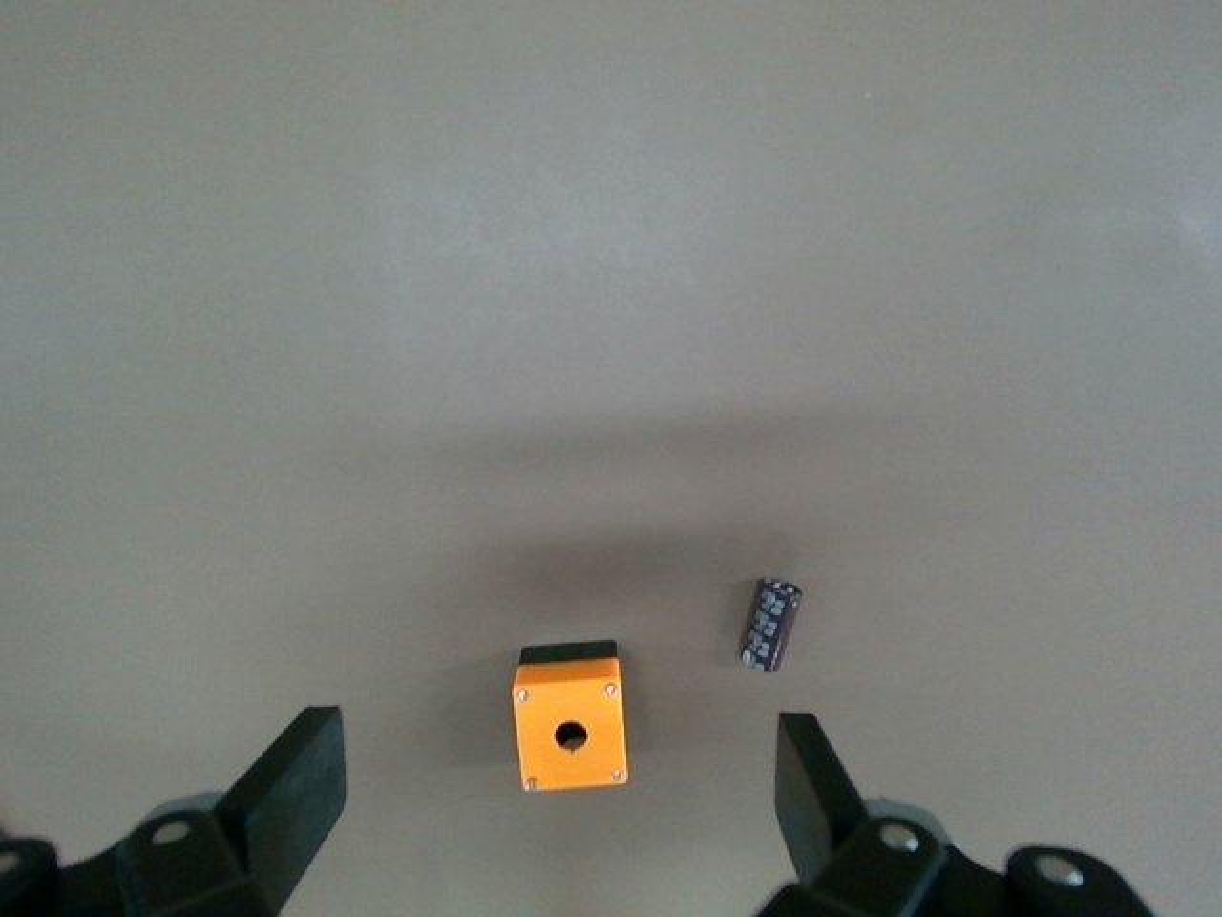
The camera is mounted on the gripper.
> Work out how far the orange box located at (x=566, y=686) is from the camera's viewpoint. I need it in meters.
0.492m
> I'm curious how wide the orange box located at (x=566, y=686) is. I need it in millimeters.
72mm
